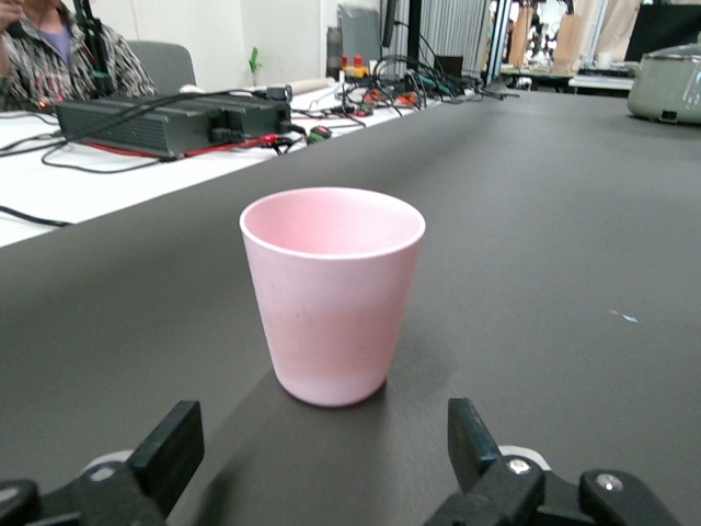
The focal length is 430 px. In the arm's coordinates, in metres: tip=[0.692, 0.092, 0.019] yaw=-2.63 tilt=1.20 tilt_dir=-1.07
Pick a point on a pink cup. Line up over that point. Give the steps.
Pink cup: pixel (332, 292)
Spot straight below the gripper: (328, 452)
Gap right in the picture ≈ 0.002 m
Gap up in the picture ≈ 0.010 m
Picture right, in the arm's axes = (cos(yaw), sin(yaw)) = (cos(-2.63), sin(-2.63)) = (-0.872, -0.490)
Picture up, in the arm's axes = (-sin(yaw), cos(yaw)) = (0.490, -0.872)
Move = gap right * picture right + gap up * picture up = 0.002 * (-0.872, -0.490) + 0.010 * (0.490, -0.872) = (0.003, -0.010) m
New position = tip + move = (0.692, 0.092) + (0.003, -0.010) = (0.695, 0.082) m
Length of the move = sqrt(0.003^2 + (-0.010)^2) = 0.010 m
Already lined up (within 0.02 m)? 0.010 < 0.02, so yes
